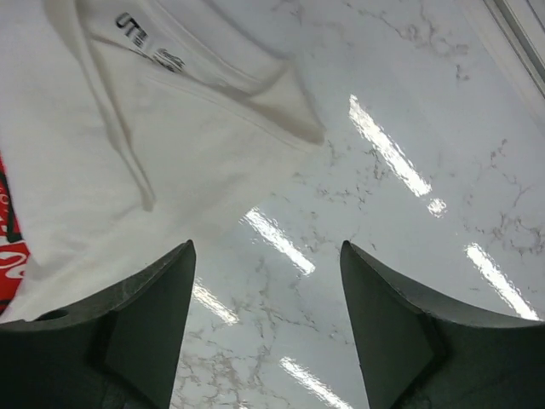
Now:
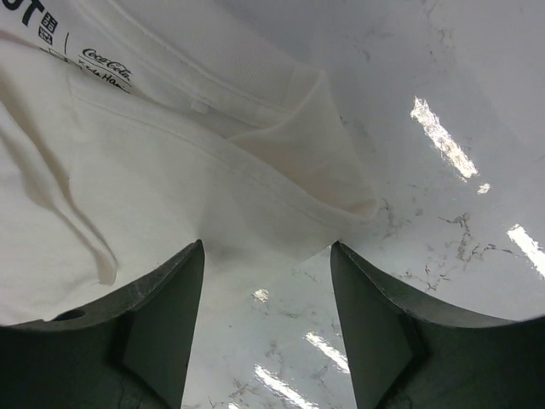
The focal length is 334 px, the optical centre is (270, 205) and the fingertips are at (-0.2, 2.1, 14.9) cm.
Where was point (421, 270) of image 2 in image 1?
[354, 188]
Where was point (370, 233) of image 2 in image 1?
[322, 163]
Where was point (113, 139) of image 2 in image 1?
[167, 103]
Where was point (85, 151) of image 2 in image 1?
[147, 111]
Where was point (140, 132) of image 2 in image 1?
[184, 98]
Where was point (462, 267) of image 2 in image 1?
[378, 184]
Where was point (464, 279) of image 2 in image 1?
[380, 192]
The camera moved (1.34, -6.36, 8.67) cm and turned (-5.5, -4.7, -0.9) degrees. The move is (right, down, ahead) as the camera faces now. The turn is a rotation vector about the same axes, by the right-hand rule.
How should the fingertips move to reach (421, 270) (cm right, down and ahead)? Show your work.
Same point in image 1: (354, 188)
Lens distortion: small
Without the rotation = (354, 188) rotated by (5.5, 4.7, 0.9) degrees = (385, 156)
Shift in y = 156 - 270 = -114 px
Pixels from centre = 156 - 205 = -49 px
Depth = (focal length * move down - pixels from centre * move ahead) / shift = (334 * (-6.36) - (-49) * 8.67) / (-114) = (-2124.24 - (-424.83)) / (-114) = -1699.41 / (-114) = 14.9 cm
Right of the camera = (x - centre x) * depth / focal length = (421 - 270) * 14.9 / 334 = 6.7 cm
Down from the camera = (y - centre y) * depth / focal length = (270 - 205) * 14.9 / 334 = 2.9 cm
From the fingertips = (right, down, depth) - fingertips = (6.7, 2.9, 14.9) - (-0.2, 2.1, 14.9) = (6.9, 0.8, 0.0) cm
Would closing now pinch that exact spot? no
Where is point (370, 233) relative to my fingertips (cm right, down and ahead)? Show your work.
Same point in image 1: (322, 163)
Lens distortion: small
Without the rotation = (322, 163) rotated by (5.5, 4.7, 0.9) degrees = (353, 130)
Shift in y = 130 - 233 = -103 px
Pixels from centre = 130 - 205 = -75 px
Depth = (focal length * move down - pixels from centre * move ahead) / shift = (334 * (-6.36) - (-75) * 8.67) / (-103) = (-2124.24 - (-650.25)) / (-103) = -1473.99 / (-103) = 14.3 cm
Right of the camera = (x - centre x) * depth / focal length = (370 - 270) * 14.3 / 334 = 4.3 cm
Down from the camera = (y - centre y) * depth / focal length = (233 - 205) * 14.3 / 334 = 1.2 cm
From the fingertips = (right, down, depth) - fingertips = (4.3, 1.2, 14.3) - (-0.2, 2.1, 14.9) = (4.5, -0.9, -0.6) cm
Would closing now pinch that exact spot? maybe
